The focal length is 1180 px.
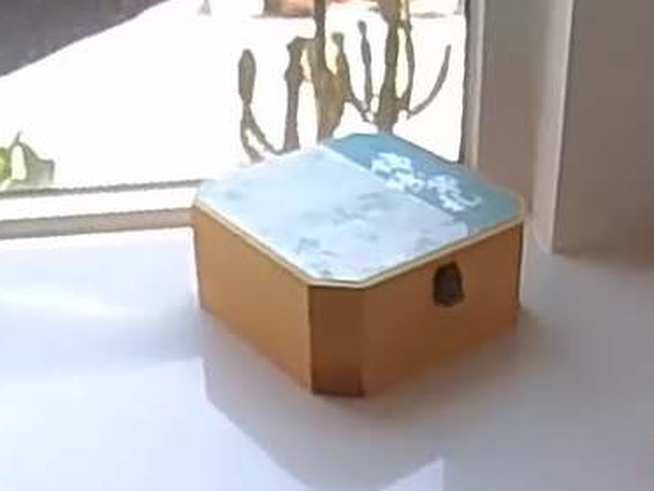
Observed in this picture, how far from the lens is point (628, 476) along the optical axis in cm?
127.1

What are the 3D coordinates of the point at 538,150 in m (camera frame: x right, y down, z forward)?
(0.217, -0.097, 1.203)

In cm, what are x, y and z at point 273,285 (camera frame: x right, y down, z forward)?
(-4.3, 3.4, 98.0)

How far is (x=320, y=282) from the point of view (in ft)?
3.092

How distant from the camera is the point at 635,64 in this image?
1.097 meters

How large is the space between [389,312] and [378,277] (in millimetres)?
38

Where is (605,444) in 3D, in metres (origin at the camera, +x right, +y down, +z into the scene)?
(0.308, 0.219, 1.293)

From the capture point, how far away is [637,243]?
1.180 meters

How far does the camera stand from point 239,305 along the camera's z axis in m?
1.038

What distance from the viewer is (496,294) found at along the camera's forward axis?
1.056 metres

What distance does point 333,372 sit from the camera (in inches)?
38.27

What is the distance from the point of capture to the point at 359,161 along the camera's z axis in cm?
114.3

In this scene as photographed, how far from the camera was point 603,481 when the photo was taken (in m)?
1.299
